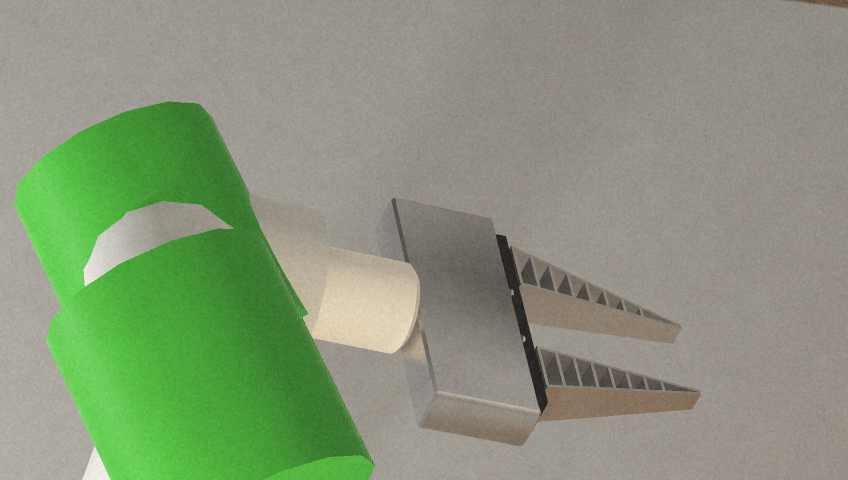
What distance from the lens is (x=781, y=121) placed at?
7.684 feet

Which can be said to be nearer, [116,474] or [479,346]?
[116,474]

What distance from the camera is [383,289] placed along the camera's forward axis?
1.842 m

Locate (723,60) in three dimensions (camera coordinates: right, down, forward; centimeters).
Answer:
(18.4, -11.0, 235.7)

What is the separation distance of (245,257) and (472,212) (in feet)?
2.311

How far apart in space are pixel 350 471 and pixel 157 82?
77.2 centimetres

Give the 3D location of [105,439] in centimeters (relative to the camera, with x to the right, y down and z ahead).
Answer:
(-13.4, 8.4, 161.6)

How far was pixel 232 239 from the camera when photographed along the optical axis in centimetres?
162.9

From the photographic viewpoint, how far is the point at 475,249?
1.908 meters

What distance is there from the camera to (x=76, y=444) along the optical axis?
2277mm

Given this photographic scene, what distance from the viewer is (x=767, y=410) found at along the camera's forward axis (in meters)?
2.278

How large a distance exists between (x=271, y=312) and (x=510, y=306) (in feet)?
0.935

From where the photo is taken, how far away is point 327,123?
2346 mm

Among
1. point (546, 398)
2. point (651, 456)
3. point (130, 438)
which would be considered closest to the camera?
point (130, 438)

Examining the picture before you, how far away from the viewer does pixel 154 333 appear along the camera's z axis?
1.599 meters

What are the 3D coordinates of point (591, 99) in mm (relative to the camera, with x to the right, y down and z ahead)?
(103, -86, 2349)

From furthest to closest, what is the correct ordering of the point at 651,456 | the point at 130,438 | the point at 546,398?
the point at 651,456 > the point at 546,398 > the point at 130,438

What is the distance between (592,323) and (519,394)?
10.6 centimetres

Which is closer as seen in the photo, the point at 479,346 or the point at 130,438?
the point at 130,438

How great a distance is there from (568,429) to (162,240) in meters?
0.594

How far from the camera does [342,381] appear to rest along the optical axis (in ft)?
7.507

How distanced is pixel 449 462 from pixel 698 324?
0.172 meters
